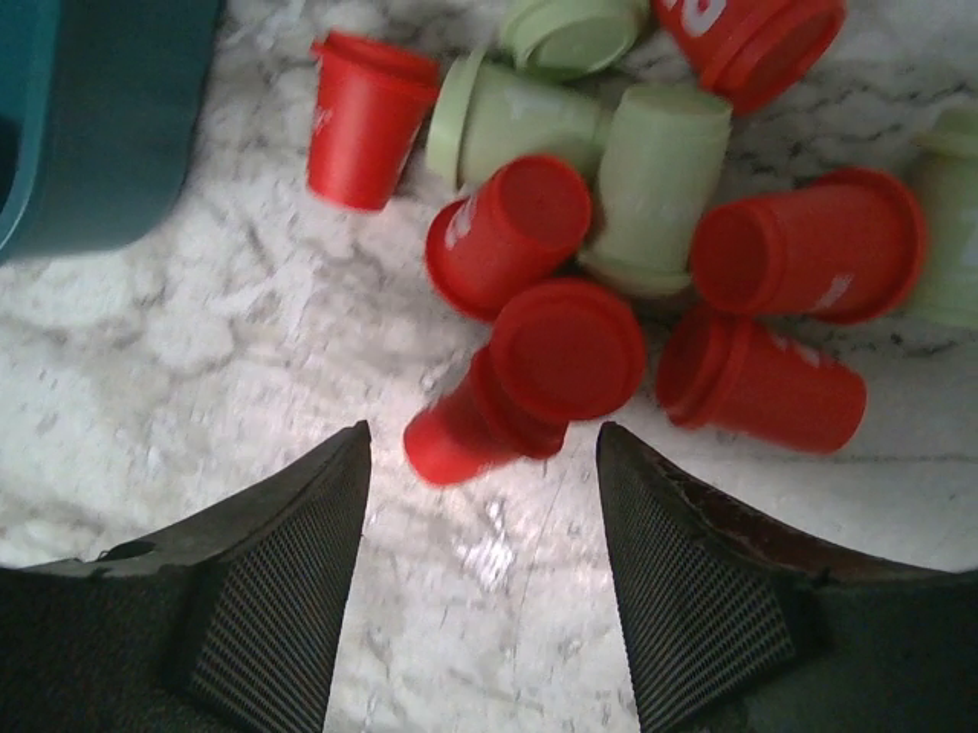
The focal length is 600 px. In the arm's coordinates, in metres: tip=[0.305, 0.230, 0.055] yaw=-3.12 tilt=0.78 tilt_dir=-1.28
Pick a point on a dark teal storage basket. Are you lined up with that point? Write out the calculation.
Dark teal storage basket: at (103, 77)
Where the gripper would land if it went straight down: (482, 431)
Offset right in the picture ≈ -0.090 m
Offset up in the picture ≈ 0.090 m
Picture right, in the arm's axes = (cos(yaw), sin(yaw)) = (cos(-3.12), sin(-3.12)) = (-1.000, -0.022)
Picture up, in the arm's axes = (-sin(yaw), cos(yaw)) = (0.022, -1.000)
Move = offset right · picture right + offset up · picture up = -0.090 · (-1.000, -0.022) + 0.090 · (0.022, -1.000) = (0.092, -0.088) m
New position = tip + move = (0.305, 0.230) + (0.092, -0.088) = (0.397, 0.142) m
Length of the move = √(0.092² + (-0.088)²) = 0.127 m
Lined up (within 0.02 m)? 0.127 ≥ 0.02, so no
